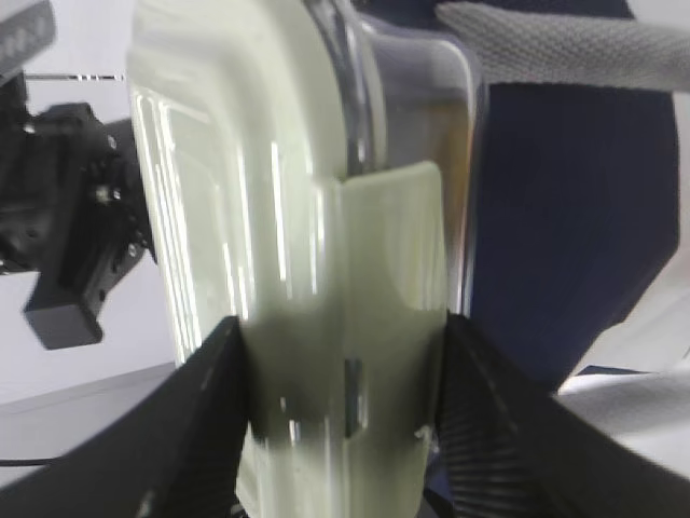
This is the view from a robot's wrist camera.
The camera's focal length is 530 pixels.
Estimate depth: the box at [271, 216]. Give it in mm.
The box at [271, 216] sits about 85 mm away.

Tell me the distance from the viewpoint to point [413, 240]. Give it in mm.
That's 85 mm.

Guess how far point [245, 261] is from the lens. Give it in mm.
94 mm.

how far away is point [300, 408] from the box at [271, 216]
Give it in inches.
Best guess: 1.5 in.

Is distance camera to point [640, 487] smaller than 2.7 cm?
Nope

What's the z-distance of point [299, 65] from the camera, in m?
I'd say 0.079 m.

